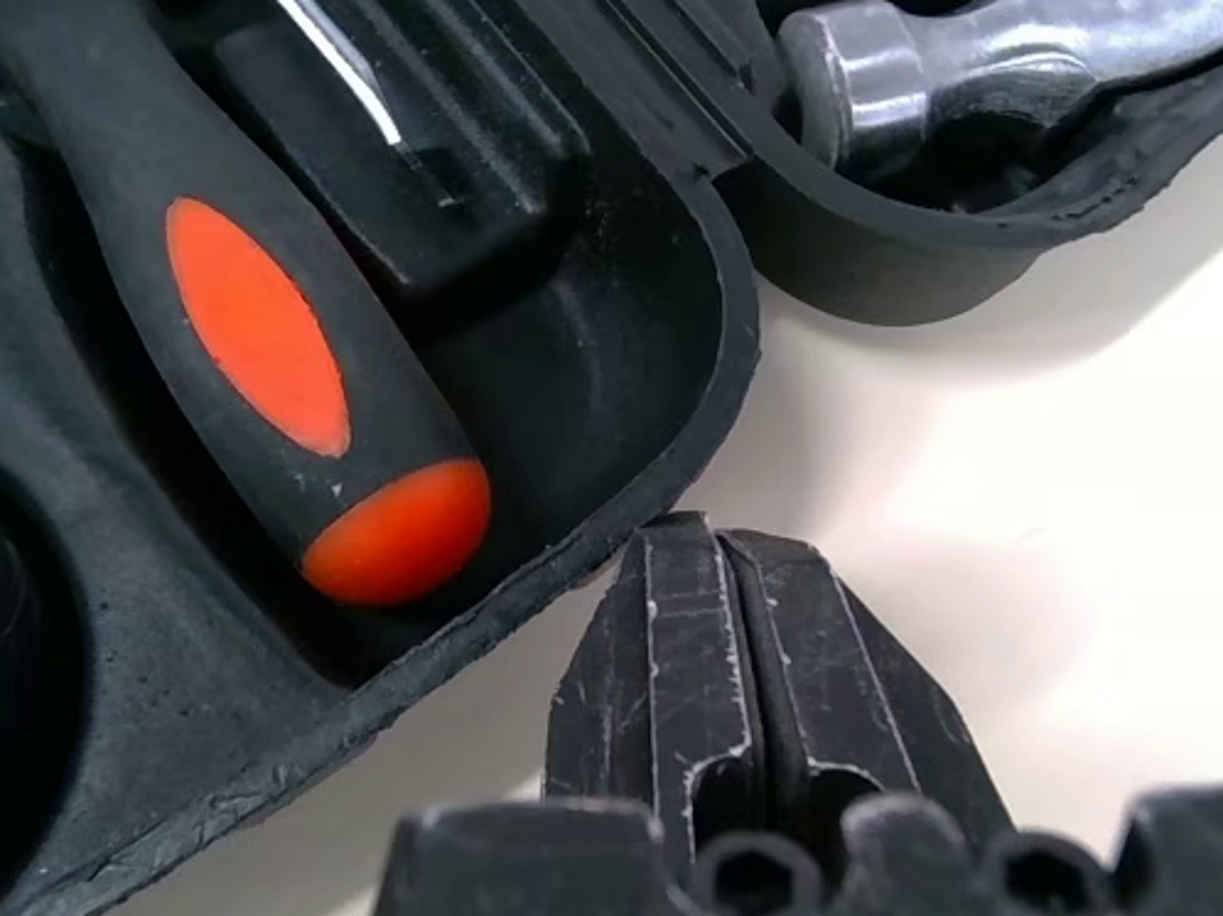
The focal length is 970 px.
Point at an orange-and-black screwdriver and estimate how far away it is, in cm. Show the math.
Location: (300, 386)
Edge pixels: (131, 310), (304, 197)
Size in pixels = √((304 - 131)² + (310 - 197)²) = 207 px
Real size ≈ 2.5 cm
Depth = focal length × real size / size in pixels = 970 × 2.5 / 207 = 11.7 cm
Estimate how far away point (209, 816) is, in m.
0.09
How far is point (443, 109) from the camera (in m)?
0.14
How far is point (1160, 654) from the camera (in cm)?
13.5
